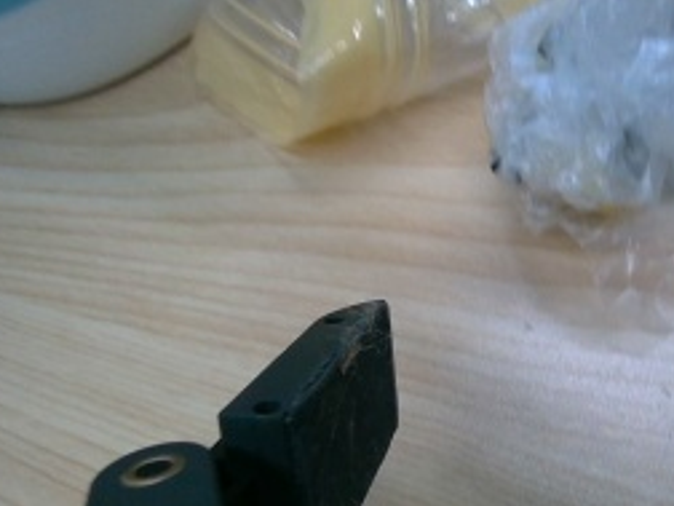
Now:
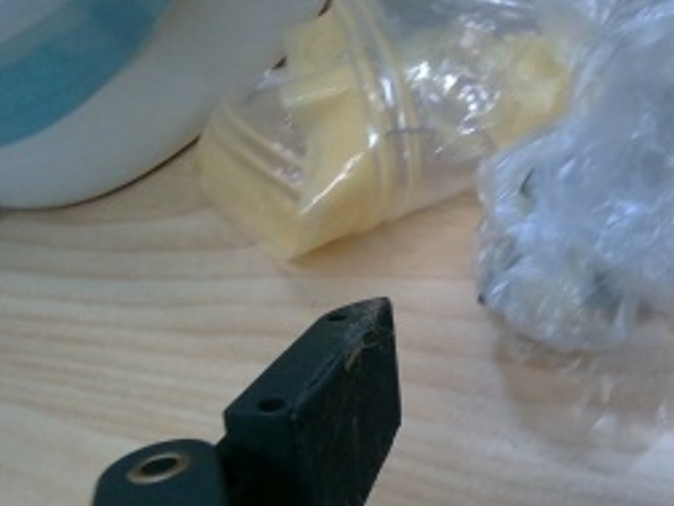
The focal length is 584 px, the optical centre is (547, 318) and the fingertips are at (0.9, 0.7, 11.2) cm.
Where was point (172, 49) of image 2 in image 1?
out of view
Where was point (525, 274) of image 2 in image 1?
[543, 130]
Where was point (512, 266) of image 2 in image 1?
[528, 122]
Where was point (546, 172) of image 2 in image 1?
[566, 21]
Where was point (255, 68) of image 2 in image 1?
out of view
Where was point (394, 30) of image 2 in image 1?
out of view
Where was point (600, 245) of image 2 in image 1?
[625, 92]
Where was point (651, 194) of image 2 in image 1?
out of view
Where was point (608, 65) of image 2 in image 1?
out of view
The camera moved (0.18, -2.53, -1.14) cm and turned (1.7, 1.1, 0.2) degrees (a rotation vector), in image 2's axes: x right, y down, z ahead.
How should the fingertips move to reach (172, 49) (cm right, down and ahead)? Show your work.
Match in image 1: out of view, so can't triangulate
Depth ≈ 18.1 cm
Right of the camera ≈ -11.8 cm
Down from the camera ≈ -8.4 cm
From the fingertips = (right, down, depth) − fingertips = (-11.8, -8.4, 18.1) − (0.9, 0.7, 11.2) = (-12.7, -9.1, 6.9) cm
Between the fingers? no
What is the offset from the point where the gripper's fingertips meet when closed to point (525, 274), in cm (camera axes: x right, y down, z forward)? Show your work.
Match in image 1: (543, 130)
Lens distortion: small
With the camera's turn undone = (543, 130) rotated by (-1.7, -1.1, -0.2) degrees = (531, 149)
Shift in y = 149 − 274 = -125 px
Pixels from centre = 149 − 318 = -169 px
Depth = (focal length × move down − pixels from centre × move ahead) / shift = (584 × (-2.53) − (-169) × (-1.14)) / (-125) = (-1477.52 − 192.66) / (-125) = -1670.18 / (-125) = 13.4 cm
Right of the camera = (x − centre x) × depth / focal length = (525 − 547) × 13.4 / 584 = -0.5 cm
Down from the camera = (y − centre y) × depth / focal length = (274 − 318) × 13.4 / 584 = -1.0 cm
From the fingertips = (right, down, depth) − fingertips = (-0.5, -1.0, 13.4) − (0.9, 0.7, 11.2) = (-1.4, -1.7, 2.2) cm
Between the fingers? no
